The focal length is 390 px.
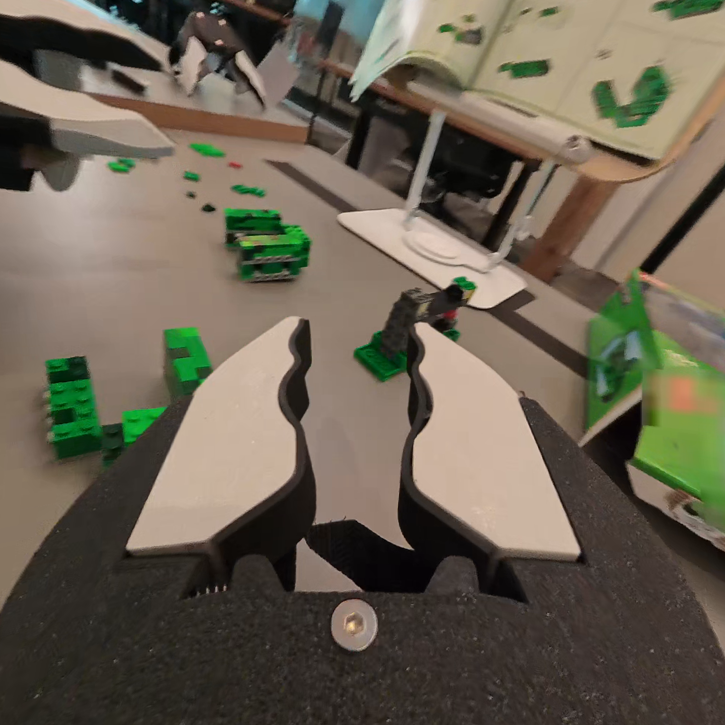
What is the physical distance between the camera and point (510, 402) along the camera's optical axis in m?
0.092

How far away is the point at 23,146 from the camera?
183mm

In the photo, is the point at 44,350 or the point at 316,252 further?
the point at 316,252

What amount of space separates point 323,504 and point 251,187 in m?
0.427

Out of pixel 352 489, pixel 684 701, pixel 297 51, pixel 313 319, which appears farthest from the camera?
pixel 297 51

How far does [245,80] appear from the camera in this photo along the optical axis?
683 millimetres

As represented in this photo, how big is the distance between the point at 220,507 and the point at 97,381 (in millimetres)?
177

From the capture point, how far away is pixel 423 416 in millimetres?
89

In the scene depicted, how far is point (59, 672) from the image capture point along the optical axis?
0.049m

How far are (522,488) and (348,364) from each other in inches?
8.40

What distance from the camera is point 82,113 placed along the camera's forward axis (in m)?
0.182

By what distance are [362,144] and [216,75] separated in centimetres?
170.7

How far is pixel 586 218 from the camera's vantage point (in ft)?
7.085

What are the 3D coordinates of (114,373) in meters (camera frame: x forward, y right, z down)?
(0.210, -0.134, 0.007)

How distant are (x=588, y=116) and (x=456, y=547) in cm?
41.7

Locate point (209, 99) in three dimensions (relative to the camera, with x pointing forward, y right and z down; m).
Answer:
(0.644, -0.255, -0.439)

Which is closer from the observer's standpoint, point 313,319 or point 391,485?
point 391,485

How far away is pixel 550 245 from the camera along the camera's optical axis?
2.317 m

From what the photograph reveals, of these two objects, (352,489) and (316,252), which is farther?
(316,252)

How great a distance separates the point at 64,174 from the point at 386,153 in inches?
108.51

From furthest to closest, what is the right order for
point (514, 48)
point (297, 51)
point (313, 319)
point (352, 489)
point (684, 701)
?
point (297, 51), point (514, 48), point (313, 319), point (352, 489), point (684, 701)

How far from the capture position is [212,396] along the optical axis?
3.62 inches

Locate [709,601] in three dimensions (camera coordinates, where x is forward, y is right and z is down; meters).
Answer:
(0.221, 0.192, 0.132)
